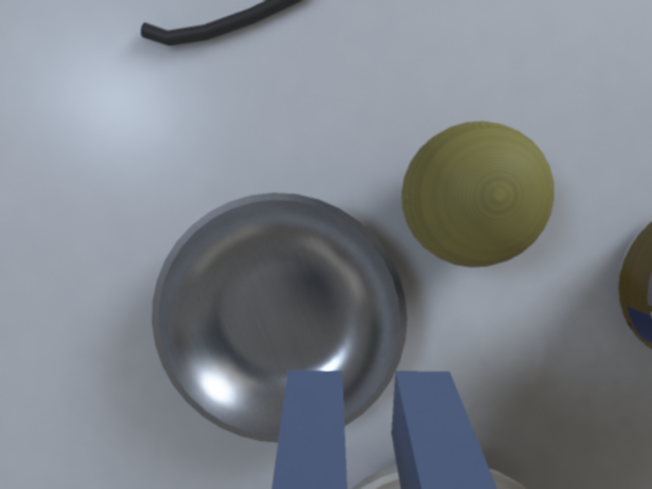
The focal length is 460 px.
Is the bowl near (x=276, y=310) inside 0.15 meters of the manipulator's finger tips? yep
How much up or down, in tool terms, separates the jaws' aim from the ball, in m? 0.040 up
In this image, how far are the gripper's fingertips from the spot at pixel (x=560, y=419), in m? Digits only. 0.151
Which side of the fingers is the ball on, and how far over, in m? 0.040 right
